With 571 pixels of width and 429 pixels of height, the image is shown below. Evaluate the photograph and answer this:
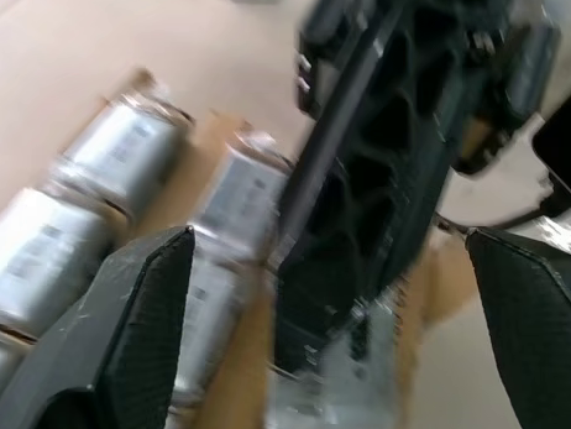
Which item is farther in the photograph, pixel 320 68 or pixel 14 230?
pixel 14 230

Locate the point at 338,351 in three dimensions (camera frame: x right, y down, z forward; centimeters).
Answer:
(1.0, 2.5, 8.9)

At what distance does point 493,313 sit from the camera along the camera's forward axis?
94 millimetres

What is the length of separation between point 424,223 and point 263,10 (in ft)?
0.943

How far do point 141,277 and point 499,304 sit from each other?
6.5 cm

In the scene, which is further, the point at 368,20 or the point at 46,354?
the point at 368,20

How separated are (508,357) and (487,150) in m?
0.056

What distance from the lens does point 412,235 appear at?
85mm

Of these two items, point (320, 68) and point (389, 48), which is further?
point (320, 68)

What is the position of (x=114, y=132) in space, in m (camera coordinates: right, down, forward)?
(-0.062, -0.030, 0.177)

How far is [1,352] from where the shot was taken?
12.6cm

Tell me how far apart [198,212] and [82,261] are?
0.130ft

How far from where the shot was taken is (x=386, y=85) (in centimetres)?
9.0

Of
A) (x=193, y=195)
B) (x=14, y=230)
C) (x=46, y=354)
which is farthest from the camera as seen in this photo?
(x=193, y=195)

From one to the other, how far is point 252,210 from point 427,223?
90 millimetres

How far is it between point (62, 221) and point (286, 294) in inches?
3.77

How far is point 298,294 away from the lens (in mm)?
86

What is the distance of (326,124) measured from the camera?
0.303 ft

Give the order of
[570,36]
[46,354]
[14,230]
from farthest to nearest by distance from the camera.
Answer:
[14,230]
[570,36]
[46,354]

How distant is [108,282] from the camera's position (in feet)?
0.242

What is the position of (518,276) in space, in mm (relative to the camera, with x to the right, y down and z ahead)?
(40, 11, 85)

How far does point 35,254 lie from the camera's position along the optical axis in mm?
143

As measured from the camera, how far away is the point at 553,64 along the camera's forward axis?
0.377ft
